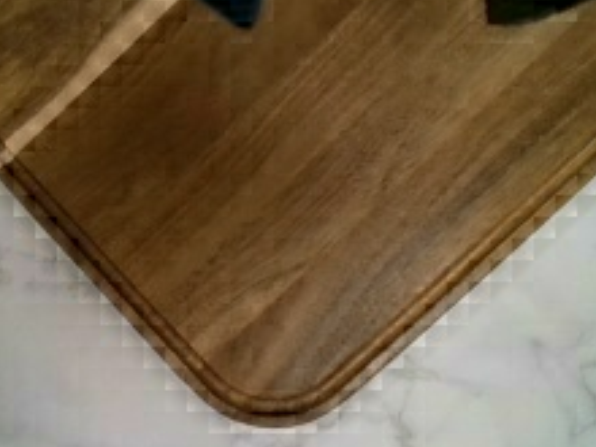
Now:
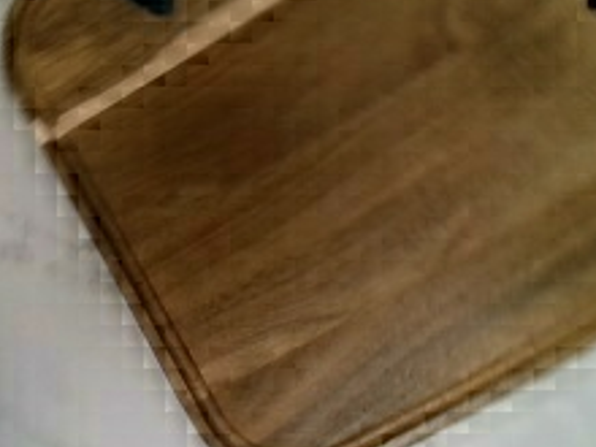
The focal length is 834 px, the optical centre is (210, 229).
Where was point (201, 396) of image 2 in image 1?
[197, 367]
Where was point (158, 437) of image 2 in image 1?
[166, 412]
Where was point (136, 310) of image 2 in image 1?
[119, 304]
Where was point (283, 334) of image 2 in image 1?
[257, 294]
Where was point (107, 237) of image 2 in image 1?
[76, 243]
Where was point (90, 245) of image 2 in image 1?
[62, 254]
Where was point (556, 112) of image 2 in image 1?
[453, 40]
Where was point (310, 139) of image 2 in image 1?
[241, 113]
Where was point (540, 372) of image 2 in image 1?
[487, 274]
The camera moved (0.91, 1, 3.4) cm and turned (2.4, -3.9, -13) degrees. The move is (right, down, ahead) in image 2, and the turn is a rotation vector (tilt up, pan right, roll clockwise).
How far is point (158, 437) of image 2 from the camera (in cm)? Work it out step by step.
Same point in image 1: (166, 412)
Lens distortion: small
Without the rotation = (166, 412) rotated by (-2.4, 3.9, 13) degrees = (178, 440)
Parallax in x = 178 − 158 = 20 px
Pixels from centre = 178 − 210 = -32 px
Depth = (focal length × move right − pixels from centre × move ahead) / parallax = (834 × 0.91 − (-32) × 3.4) / 20 = (758.94 − (-108.8)) / 20 = 867.74 / 20 = 43.4 cm
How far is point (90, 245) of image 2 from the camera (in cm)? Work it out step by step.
Same point in image 1: (62, 254)
Lens distortion: small
Without the rotation = (62, 254) rotated by (-2.4, 3.9, 13) degrees = (114, 261)
Parallax in x = 114 − 90 = 24 px
Pixels from centre = 114 − 210 = -96 px
Depth = (focal length × move right − pixels from centre × move ahead) / parallax = (834 × 0.91 − (-96) × 3.4) / 24 = (758.94 − (-326.4)) / 24 = 1085.34 / 24 = 45.2 cm
